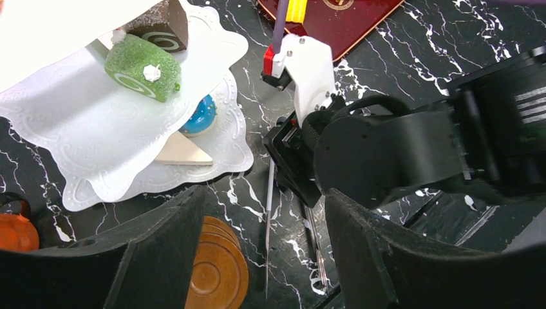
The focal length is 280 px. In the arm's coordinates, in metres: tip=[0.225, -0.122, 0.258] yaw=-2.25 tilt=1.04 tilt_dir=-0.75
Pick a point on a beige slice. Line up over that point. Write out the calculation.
Beige slice: pixel (181, 151)
Going straight down, the gripper lands at: (246, 197)
Offset right in the picture ≈ -0.083 m
Offset up in the picture ≈ 0.056 m
Picture right, in the arm's axes = (cos(yaw), sin(yaw)) = (cos(-2.25), sin(-2.25)) = (-0.628, -0.778)
Picture up, in the arm's axes = (-sin(yaw), cos(yaw)) = (0.778, -0.628)
Move = offset right × picture right + offset up × picture up = -0.083 × (-0.628, -0.778) + 0.056 × (0.778, -0.628) = (0.096, 0.029) m
Goal = tip + move = (0.225, -0.122) + (0.096, 0.029) = (0.321, -0.093) m
Distance to move = √(0.096² + 0.029²) = 0.100 m
Already lined up (within 0.02 m)? 0.100 ≥ 0.02, so no
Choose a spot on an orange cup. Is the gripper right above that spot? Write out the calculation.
Orange cup: pixel (16, 232)
Going straight down, the gripper lands at: (246, 197)
Offset right in the picture ≈ -0.270 m
Offset up in the picture ≈ -0.040 m
Picture right, in the arm's axes = (cos(yaw), sin(yaw)) = (cos(-2.25), sin(-2.25)) = (-0.628, -0.778)
Picture up, in the arm's axes = (-sin(yaw), cos(yaw)) = (0.778, -0.628)
Move = offset right × picture right + offset up × picture up = -0.270 × (-0.628, -0.778) + (-0.040) × (0.778, -0.628) = (0.138, 0.235) m
Goal = tip + move = (0.225, -0.122) + (0.138, 0.235) = (0.363, 0.113) m
Distance to move = √(0.138² + 0.235²) = 0.273 m
Lined up (within 0.02 m)? 0.273 ≥ 0.02, so no
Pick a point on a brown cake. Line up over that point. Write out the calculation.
Brown cake: pixel (157, 26)
Going straight down, the gripper lands at: (246, 197)
Offset right in the picture ≈ -0.080 m
Offset up in the picture ≈ 0.134 m
Picture right, in the arm's axes = (cos(yaw), sin(yaw)) = (cos(-2.25), sin(-2.25)) = (-0.628, -0.778)
Picture up, in the arm's axes = (-sin(yaw), cos(yaw)) = (0.778, -0.628)
Move = offset right × picture right + offset up × picture up = -0.080 × (-0.628, -0.778) + 0.134 × (0.778, -0.628) = (0.154, -0.022) m
Goal = tip + move = (0.225, -0.122) + (0.154, -0.022) = (0.379, -0.144) m
Distance to move = √(0.154² + (-0.022)²) = 0.156 m
Already lined up (within 0.02 m)? 0.156 ≥ 0.02, so no
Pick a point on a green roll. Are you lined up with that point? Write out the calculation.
Green roll: pixel (142, 65)
Going straight down, the gripper lands at: (246, 197)
Offset right in the picture ≈ -0.091 m
Offset up in the picture ≈ 0.101 m
Picture right, in the arm's axes = (cos(yaw), sin(yaw)) = (cos(-2.25), sin(-2.25)) = (-0.628, -0.778)
Picture up, in the arm's axes = (-sin(yaw), cos(yaw)) = (0.778, -0.628)
Move = offset right × picture right + offset up × picture up = -0.091 × (-0.628, -0.778) + 0.101 × (0.778, -0.628) = (0.136, 0.007) m
Goal = tip + move = (0.225, -0.122) + (0.136, 0.007) = (0.361, -0.115) m
Distance to move = √(0.136² + 0.007²) = 0.136 m
Lined up (within 0.02 m)? 0.136 ≥ 0.02, so no
